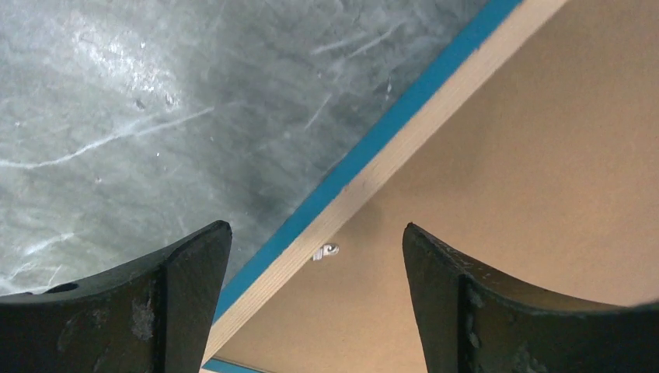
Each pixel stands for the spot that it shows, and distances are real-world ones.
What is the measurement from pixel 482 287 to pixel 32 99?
173 mm

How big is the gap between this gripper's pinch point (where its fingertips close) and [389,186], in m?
0.049

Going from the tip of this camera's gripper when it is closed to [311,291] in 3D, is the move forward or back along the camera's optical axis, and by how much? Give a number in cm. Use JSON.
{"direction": "forward", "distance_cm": 5.6}

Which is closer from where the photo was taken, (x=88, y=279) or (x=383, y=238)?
(x=88, y=279)

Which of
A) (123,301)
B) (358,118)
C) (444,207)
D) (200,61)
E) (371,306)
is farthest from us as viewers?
(371,306)

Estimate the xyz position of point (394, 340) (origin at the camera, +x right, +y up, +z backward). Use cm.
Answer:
(4.9, -11.3, -24.9)

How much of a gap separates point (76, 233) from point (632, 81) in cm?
29.2

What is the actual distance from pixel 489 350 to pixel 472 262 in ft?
0.106

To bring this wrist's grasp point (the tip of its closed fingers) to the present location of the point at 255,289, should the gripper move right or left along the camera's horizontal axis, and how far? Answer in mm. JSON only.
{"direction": "left", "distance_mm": 34}

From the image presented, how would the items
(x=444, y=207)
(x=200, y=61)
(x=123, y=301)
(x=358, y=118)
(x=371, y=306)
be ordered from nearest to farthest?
(x=123, y=301) < (x=200, y=61) < (x=358, y=118) < (x=444, y=207) < (x=371, y=306)

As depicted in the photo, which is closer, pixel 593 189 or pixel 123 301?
pixel 123 301

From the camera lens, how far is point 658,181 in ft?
0.681

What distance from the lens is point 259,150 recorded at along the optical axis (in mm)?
160

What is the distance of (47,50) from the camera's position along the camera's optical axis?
0.124 meters

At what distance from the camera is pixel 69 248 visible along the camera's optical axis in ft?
0.561

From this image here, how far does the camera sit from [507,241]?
21.1 cm

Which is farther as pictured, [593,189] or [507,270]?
[507,270]

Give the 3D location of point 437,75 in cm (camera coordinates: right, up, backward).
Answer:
(4.8, 5.0, -14.8)

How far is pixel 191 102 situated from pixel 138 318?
0.311 feet

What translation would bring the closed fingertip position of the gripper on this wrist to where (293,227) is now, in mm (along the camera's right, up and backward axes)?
(-12, -3, -27)

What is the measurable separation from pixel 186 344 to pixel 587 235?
24.9 centimetres

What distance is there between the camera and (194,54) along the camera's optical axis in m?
0.134

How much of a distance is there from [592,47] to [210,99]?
17.8 cm

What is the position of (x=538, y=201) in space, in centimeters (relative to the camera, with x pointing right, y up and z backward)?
(12.5, -0.8, -19.8)

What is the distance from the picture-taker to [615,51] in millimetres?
159

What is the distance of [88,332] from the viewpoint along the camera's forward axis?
0.202ft

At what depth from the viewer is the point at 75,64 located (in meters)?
0.128
